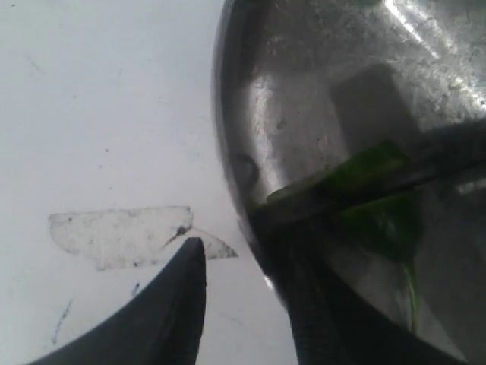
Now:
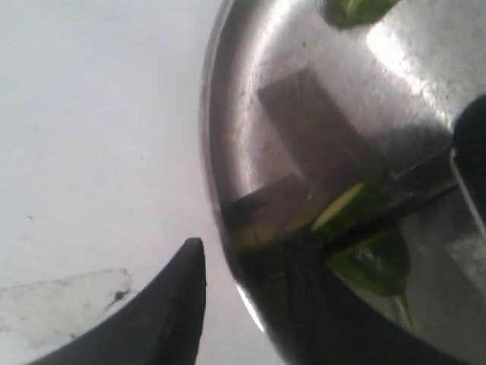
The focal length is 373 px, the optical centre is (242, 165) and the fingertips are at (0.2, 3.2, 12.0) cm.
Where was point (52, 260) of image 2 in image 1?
[121, 192]
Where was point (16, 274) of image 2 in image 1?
[88, 202]
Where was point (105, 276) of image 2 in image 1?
[169, 211]
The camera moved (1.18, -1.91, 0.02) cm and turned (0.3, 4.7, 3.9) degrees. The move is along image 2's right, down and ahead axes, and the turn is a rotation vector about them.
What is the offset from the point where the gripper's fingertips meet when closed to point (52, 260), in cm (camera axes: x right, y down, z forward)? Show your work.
Same point in image 1: (121, 192)
Lens distortion: small
Without the rotation = (121, 192) rotated by (-0.3, -4.7, -3.9) degrees = (88, 204)
Disparity in y = 204 - 260 = -56 px
Pixels from centre = 204 - 165 = 39 px
Depth = (focal length * move down - pixels from centre * move ahead) / disparity = (373 * (-1.91) - 39 * 0.02) / (-56) = (-712.43 - 0.78) / (-56) = -713.21 / (-56) = 12.7 cm
Right of the camera = (x - centre x) * depth / focal length = (52 - 242) * 12.7 / 373 = -6.5 cm
Down from the camera = (y - centre y) * depth / focal length = (260 - 165) * 12.7 / 373 = 3.2 cm
Offset = (right, down, depth) - fingertips = (-6.5, 3.2, 12.7) - (0.2, 3.2, 12.0) = (-6.7, 0.0, 0.7) cm
Between the fingers? no
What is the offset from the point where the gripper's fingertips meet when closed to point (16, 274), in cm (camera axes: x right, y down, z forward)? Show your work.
Same point in image 1: (88, 202)
Lens distortion: small
Without the rotation = (88, 202) rotated by (-0.3, -4.7, -3.9) degrees = (54, 217)
Disparity in y = 217 - 274 = -57 px
Pixels from centre = 217 - 165 = 52 px
Depth = (focal length * move down - pixels from centre * move ahead) / disparity = (373 * (-1.91) - 52 * 0.02) / (-57) = (-712.43 - 1.04) / (-57) = -713.47 / (-57) = 12.5 cm
Right of the camera = (x - centre x) * depth / focal length = (16 - 242) * 12.5 / 373 = -7.6 cm
Down from the camera = (y - centre y) * depth / focal length = (274 - 165) * 12.5 / 373 = 3.7 cm
Offset = (right, down, depth) - fingertips = (-7.6, 3.7, 12.5) - (0.2, 3.2, 12.0) = (-7.8, 0.5, 0.5) cm
Between the fingers? no
